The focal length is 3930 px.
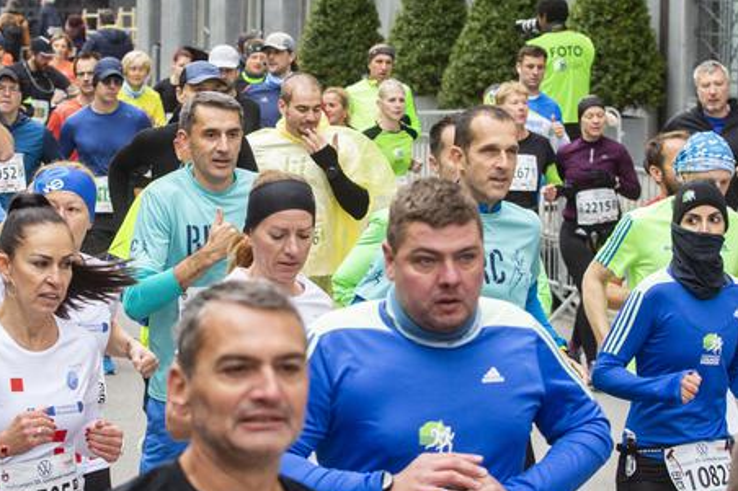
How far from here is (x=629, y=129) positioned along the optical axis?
133 feet

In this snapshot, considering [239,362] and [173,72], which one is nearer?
[239,362]

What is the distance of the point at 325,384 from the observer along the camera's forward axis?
8.57m

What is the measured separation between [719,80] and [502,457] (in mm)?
14917

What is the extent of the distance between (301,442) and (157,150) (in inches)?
448

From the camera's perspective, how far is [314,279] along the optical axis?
1653 cm

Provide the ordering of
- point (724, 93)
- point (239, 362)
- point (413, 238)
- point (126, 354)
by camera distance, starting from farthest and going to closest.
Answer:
point (724, 93) → point (126, 354) → point (413, 238) → point (239, 362)

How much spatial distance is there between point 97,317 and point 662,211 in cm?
402

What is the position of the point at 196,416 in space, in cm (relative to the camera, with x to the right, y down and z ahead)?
(-29, 29, 662)

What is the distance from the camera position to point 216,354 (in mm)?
6565

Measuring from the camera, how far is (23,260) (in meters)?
11.0

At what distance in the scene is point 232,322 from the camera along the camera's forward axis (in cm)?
663

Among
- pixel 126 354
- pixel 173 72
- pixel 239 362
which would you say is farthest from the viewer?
pixel 173 72

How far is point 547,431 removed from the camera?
901cm

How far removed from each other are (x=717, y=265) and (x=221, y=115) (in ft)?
6.16

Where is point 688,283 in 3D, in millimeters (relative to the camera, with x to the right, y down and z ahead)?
(1077, 126, 13291)

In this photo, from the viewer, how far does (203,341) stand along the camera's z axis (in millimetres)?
6644

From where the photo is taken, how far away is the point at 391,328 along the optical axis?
340 inches

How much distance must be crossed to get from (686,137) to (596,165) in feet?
23.5

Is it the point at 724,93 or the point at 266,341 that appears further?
the point at 724,93

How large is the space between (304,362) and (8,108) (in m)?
17.8

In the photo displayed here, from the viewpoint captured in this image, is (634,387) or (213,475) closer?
(213,475)

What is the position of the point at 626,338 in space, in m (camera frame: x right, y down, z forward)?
(0.86, 0.31, 13.14)
